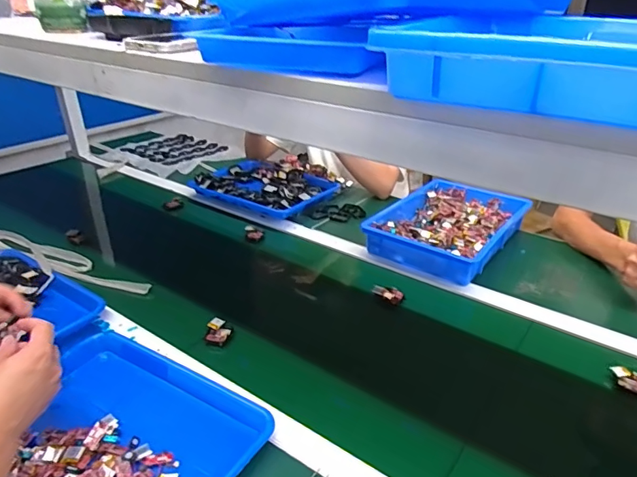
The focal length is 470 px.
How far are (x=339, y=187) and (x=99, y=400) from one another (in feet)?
2.42

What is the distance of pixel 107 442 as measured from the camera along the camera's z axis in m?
0.55

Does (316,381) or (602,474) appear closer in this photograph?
(316,381)

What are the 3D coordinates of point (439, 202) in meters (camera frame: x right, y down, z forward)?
(0.276, -0.082, 1.062)

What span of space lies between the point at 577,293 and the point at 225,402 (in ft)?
2.09

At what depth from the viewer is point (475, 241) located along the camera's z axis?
0.93 metres

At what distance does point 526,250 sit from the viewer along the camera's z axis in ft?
3.15

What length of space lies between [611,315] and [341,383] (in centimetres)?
49.6

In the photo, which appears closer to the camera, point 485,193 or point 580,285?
point 580,285

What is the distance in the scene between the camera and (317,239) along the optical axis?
1036 mm

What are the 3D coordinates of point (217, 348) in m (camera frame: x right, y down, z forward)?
(-0.151, 0.167, 0.715)

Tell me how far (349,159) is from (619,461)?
2.950ft

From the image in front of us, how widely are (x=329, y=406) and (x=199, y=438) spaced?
0.810 feet

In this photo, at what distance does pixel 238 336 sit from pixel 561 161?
1.833 feet

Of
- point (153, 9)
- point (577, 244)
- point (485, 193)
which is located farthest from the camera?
point (485, 193)

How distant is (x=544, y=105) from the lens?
0.27 meters

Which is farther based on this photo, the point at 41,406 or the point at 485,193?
the point at 485,193

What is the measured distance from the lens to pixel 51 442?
1.808 feet

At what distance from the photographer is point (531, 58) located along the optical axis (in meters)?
0.26

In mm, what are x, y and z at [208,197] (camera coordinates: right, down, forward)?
(-261, -97, 1151)

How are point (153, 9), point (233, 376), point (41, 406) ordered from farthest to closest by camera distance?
point (233, 376) → point (153, 9) → point (41, 406)

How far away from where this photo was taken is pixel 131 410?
619 millimetres

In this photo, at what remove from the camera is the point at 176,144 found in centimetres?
153.9
